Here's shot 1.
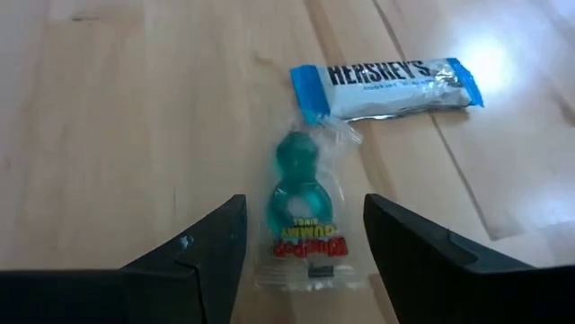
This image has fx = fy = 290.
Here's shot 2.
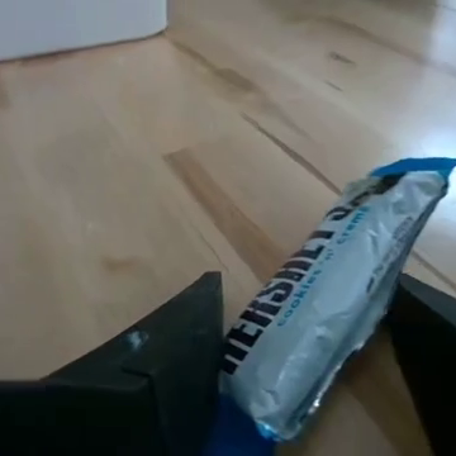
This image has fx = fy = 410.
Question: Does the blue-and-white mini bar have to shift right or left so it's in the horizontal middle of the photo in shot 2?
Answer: left

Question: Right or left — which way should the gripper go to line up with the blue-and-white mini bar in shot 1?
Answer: right

